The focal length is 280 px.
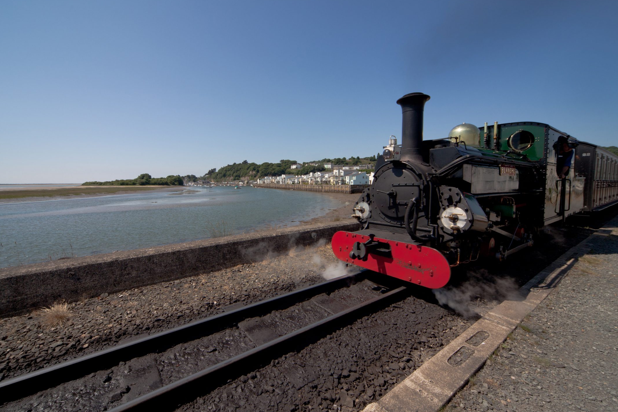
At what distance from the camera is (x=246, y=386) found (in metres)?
2.70

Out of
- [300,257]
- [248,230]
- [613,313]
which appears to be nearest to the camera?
[613,313]

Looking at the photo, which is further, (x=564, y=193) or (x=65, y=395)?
(x=564, y=193)

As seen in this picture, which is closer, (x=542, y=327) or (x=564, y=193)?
(x=542, y=327)

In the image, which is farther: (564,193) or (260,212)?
(260,212)

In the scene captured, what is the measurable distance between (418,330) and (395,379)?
1.04 metres

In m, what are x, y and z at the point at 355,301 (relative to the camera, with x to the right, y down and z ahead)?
(0.70, 1.50, 4.49)

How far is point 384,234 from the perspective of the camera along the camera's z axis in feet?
16.8

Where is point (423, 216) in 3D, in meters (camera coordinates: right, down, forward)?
(1.91, 0.18, 4.87)

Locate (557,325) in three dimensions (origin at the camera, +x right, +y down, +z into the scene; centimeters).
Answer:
(323, 155, 398)

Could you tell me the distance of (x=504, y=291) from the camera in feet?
16.8

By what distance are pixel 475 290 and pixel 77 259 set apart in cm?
689

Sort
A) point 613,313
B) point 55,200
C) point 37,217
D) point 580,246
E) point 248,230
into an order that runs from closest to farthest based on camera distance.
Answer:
1. point 613,313
2. point 580,246
3. point 248,230
4. point 37,217
5. point 55,200

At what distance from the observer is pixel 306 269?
590cm

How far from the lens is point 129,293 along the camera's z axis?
4.46 m

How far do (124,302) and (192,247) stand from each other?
4.78ft

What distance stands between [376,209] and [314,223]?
491 inches

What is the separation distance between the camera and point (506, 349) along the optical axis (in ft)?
11.0

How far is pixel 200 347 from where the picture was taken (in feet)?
10.6

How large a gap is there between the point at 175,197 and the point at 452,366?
189 feet

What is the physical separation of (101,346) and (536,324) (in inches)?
217

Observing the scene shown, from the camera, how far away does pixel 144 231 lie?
1592 cm

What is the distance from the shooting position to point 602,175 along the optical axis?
11546mm
